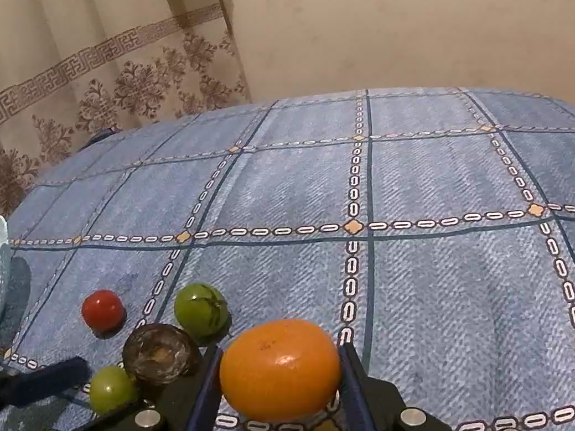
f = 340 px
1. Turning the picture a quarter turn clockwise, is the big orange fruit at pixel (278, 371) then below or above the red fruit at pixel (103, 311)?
below
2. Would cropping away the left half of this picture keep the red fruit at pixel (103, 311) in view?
no
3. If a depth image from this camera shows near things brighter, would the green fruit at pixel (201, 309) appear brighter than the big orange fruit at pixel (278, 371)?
no
